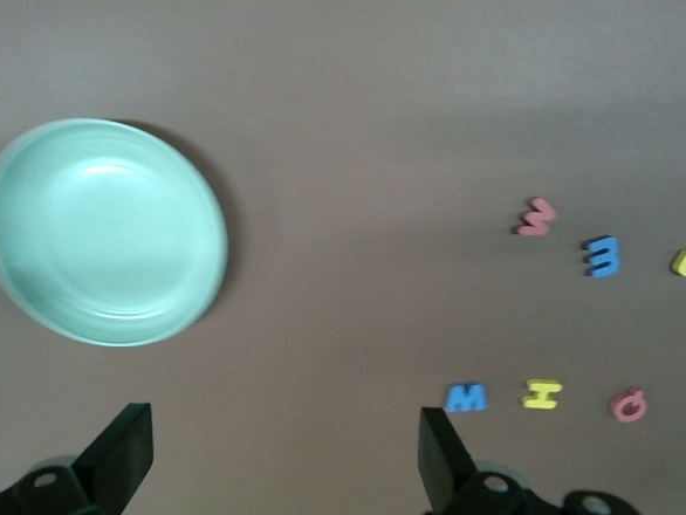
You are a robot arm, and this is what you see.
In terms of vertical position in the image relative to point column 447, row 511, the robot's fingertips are further up.
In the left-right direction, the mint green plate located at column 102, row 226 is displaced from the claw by 0.177 metres to the left.
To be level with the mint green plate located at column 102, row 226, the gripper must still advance 0.240 metres.
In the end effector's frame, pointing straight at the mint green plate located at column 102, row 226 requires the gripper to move up.
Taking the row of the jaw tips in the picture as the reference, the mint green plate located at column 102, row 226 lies above it.
